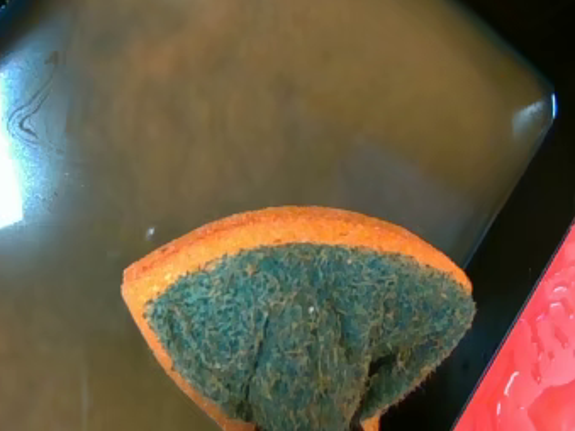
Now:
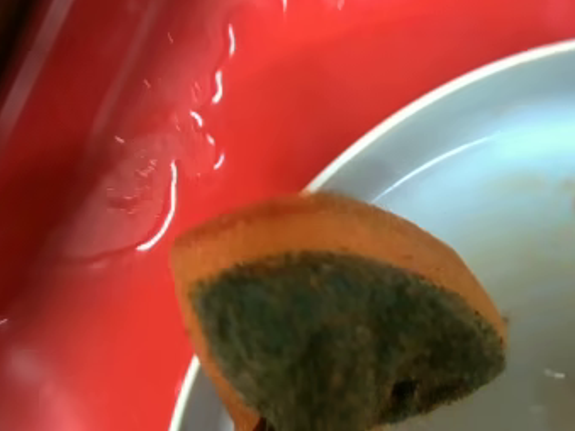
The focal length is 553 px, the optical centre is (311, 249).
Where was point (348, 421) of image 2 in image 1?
on the gripper
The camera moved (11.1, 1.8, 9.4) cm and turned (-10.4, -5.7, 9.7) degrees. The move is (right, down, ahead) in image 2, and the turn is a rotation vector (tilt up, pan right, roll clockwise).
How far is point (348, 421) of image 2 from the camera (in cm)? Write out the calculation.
In image 1: it moves with the camera, so can't triangulate
Estimated depth: about 8.3 cm
